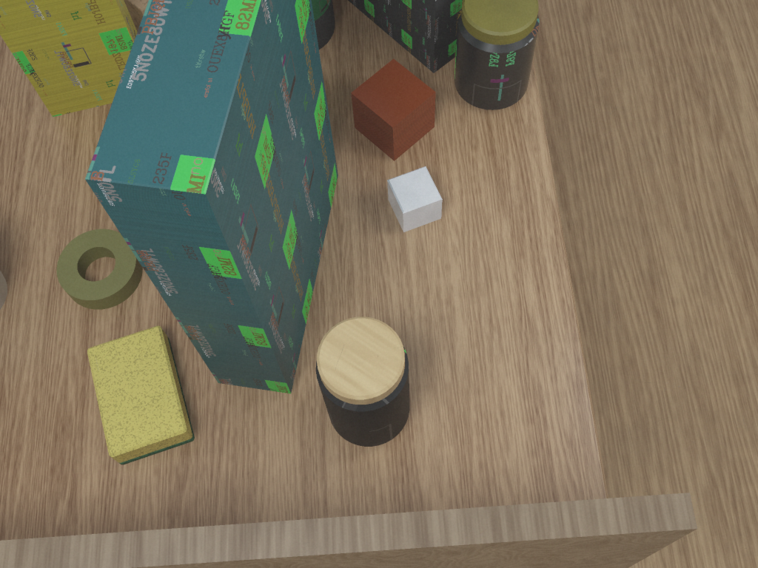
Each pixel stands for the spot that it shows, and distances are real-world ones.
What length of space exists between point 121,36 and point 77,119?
0.106 metres

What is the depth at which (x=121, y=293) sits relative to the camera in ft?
2.347

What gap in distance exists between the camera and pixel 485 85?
2.480 feet

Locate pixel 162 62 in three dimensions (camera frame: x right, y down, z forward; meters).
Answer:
(-0.110, -0.113, 0.441)

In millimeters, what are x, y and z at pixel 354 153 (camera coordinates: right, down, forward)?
(-22, -117, 779)

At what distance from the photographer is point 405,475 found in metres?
0.655

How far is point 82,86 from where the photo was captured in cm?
78.3

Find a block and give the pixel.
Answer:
(414,199)

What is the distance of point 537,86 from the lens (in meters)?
0.804

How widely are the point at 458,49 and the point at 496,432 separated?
32.7cm

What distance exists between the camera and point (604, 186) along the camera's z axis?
5.506 ft

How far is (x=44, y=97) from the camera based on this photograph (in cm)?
78.3

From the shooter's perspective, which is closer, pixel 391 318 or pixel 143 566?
pixel 143 566

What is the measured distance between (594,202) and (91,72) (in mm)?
1117

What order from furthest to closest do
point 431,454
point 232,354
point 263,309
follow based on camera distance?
1. point 431,454
2. point 232,354
3. point 263,309

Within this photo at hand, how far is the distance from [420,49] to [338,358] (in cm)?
35.9

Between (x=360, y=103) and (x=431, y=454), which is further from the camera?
(x=360, y=103)

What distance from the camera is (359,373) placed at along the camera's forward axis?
566mm
